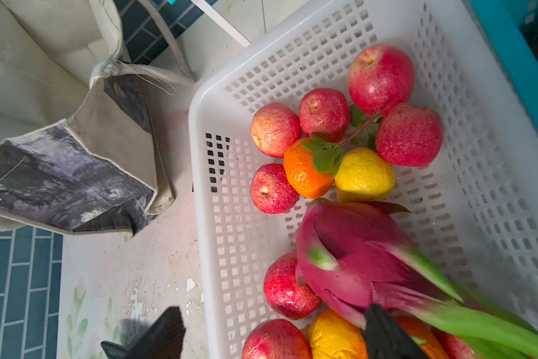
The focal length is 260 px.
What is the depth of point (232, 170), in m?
0.321
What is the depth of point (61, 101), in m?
0.489
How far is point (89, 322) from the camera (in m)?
0.567
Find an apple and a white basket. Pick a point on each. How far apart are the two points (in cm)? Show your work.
Apple: at (276, 355), depth ~ 21.5 cm
White basket: at (493, 221), depth ~ 19.2 cm
Gap across the image ~ 19.2 cm
Depth gap = 21.5 - 19.2 = 2.3 cm
Total distance = sqrt(gap across the image**2 + depth gap**2) = sqrt(19.2**2 + 2.3**2) = 19.3 cm
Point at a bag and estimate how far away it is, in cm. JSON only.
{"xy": [47, 155], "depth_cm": 31.0}
